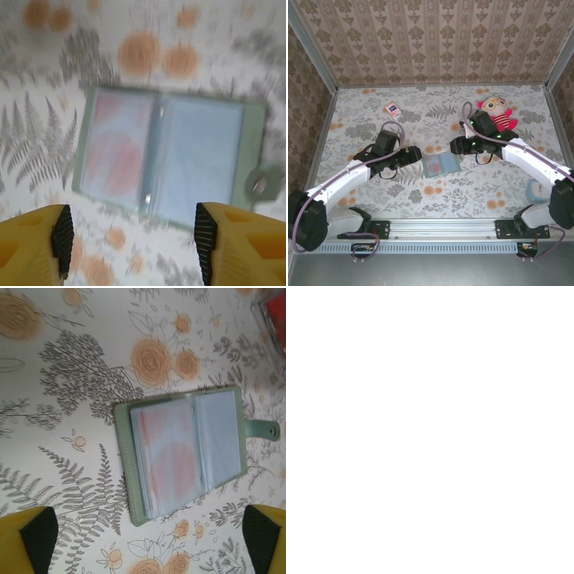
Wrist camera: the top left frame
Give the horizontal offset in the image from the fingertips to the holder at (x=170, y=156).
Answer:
32 mm to the right
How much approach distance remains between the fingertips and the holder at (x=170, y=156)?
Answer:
139 mm
